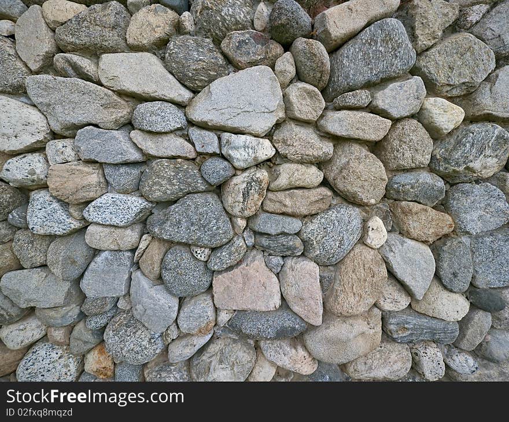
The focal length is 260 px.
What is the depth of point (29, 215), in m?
0.769
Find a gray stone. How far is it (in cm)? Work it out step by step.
Pixel: (71, 102)
Opposite edges: (27, 91), (130, 118)
Span in the image = sqrt((130 - 27)^2 + (118 - 91)^2) = 106 px
Real span: about 30.4 cm
Depth = focal length * real span / span in the image = 260 * 30.4 / 106 = 74.6 cm
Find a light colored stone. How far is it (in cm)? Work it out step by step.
Pixel: (302, 288)
Opposite edges: (292, 256), (314, 325)
Span in the image = sqrt((314 - 292)^2 + (325 - 256)^2) = 72 px
Real span: about 22.9 cm
Depth = focal length * real span / span in the image = 260 * 22.9 / 72 = 82.7 cm
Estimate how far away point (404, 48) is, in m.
0.722
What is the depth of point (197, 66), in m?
0.723
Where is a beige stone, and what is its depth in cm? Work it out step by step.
Pixel: (345, 336)
Opposite edges: (306, 347), (381, 326)
Span in the image = sqrt((381 - 306)^2 + (347 - 326)^2) = 78 px
Real span: about 25.6 cm
Depth = focal length * real span / span in the image = 260 * 25.6 / 78 = 85.3 cm
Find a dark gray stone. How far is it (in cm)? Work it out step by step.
Pixel: (371, 58)
Opposite edges: (322, 93), (406, 35)
Span in the image = sqrt((406 - 322)^2 + (93 - 35)^2) = 102 px
Real span: about 29.4 cm
Depth = focal length * real span / span in the image = 260 * 29.4 / 102 = 74.9 cm
